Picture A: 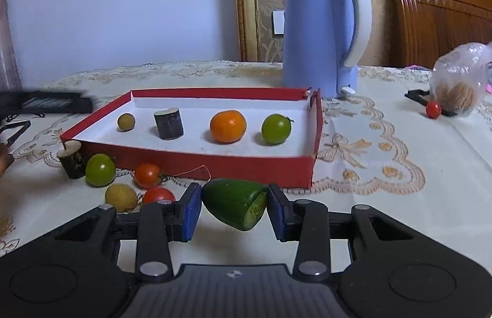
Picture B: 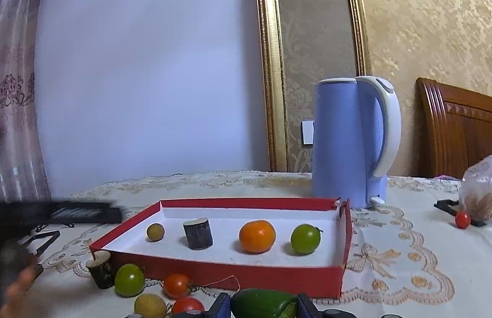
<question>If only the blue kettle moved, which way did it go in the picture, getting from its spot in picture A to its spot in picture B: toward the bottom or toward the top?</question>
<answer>Toward the bottom.</answer>
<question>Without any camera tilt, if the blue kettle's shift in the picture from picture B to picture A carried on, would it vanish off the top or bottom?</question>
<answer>Top.</answer>
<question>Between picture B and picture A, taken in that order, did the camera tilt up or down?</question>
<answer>Down.</answer>
